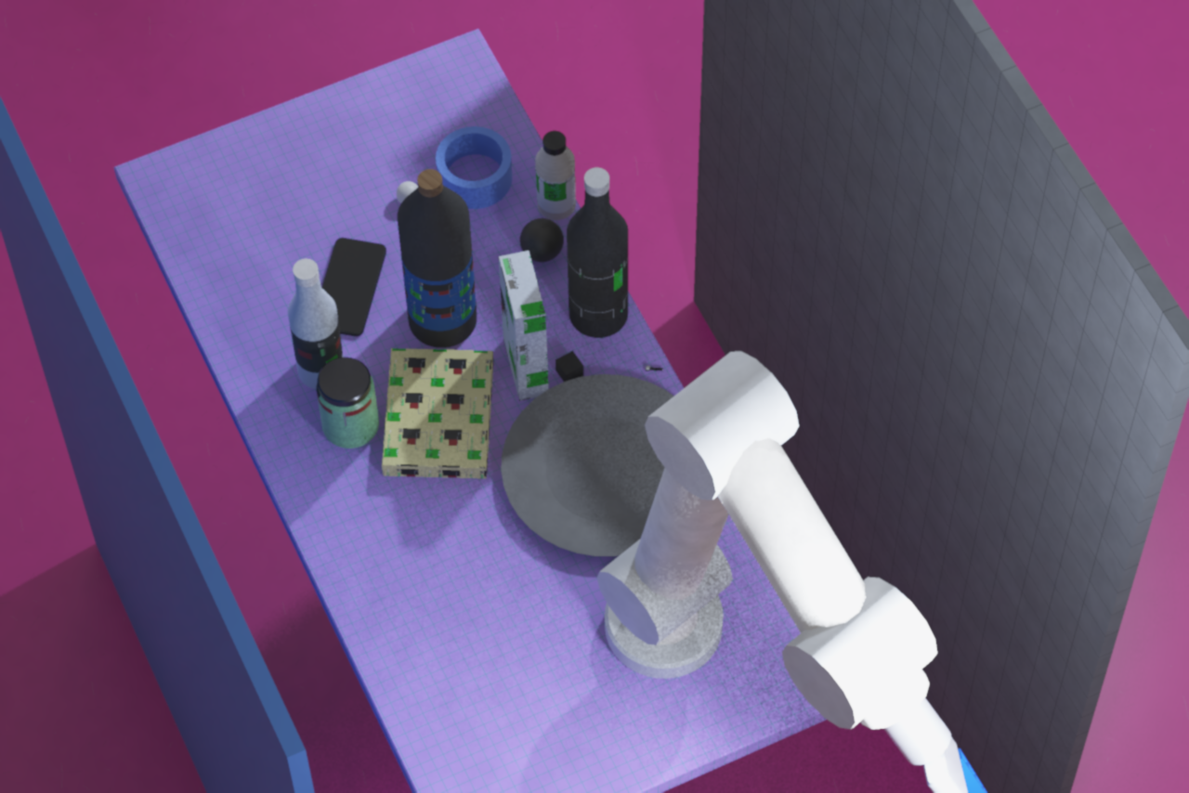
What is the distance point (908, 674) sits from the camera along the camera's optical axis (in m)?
3.228

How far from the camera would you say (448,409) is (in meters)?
3.934

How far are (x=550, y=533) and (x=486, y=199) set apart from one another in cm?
50.0

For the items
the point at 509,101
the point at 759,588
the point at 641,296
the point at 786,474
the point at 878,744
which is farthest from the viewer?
the point at 641,296

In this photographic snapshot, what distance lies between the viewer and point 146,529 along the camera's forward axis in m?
3.793

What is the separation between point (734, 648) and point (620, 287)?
0.482m

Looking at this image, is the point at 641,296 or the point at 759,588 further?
the point at 641,296

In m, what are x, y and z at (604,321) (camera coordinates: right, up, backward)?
(0.012, 0.094, -3.986)

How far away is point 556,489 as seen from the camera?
3.901m

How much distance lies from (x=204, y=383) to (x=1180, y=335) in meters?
2.123

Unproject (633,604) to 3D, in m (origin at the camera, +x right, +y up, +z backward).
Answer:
(0.046, -0.241, -3.655)

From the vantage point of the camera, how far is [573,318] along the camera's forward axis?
4011 mm

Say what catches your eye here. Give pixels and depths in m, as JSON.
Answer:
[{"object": "bottle", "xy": [437, 263], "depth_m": 3.845}]

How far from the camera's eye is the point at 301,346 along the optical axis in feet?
12.804

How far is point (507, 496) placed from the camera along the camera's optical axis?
3881 mm

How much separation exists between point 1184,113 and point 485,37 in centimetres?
119.7

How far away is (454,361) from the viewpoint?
156.28 inches

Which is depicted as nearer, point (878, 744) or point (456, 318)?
point (456, 318)
